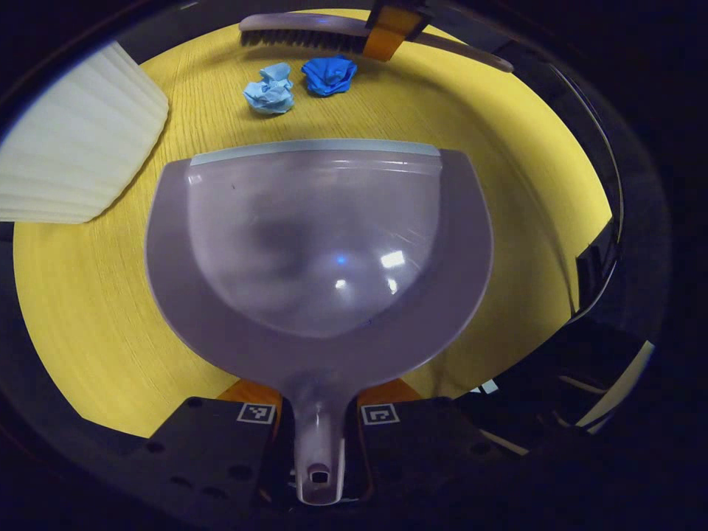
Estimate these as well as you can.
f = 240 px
is the spot at (462, 137) nearer to camera compared to the dustpan at (319, 251)
(yes/no) No
Please identify which of the spot at (508, 186) and the spot at (433, 228) is nearest the camera. Tell me briefly. That's the spot at (433, 228).
i need the depth for the spot at (197, 189)
Tell me briefly. Roughly 13.0 centimetres from the viewpoint.
Using depth, how far is the spot at (508, 186) from the spot at (266, 199)? Tell me briefly. About 22.3 centimetres apart.
Relative to the camera, is the spot at (266, 199) farther off than the spot at (361, 103)? (yes/no) No
Estimate how far the spot at (361, 103) lies from the dustpan at (319, 251) in the physical scene. Tell me briefly. About 15.9 centimetres apart.
What is the distance between the camera and the spot at (311, 285)? Tell me briefly. 14.3 centimetres or so.
How far does the spot at (311, 285) sit from the spot at (462, 137)? Tell me briefly. My estimate is 20.8 centimetres.
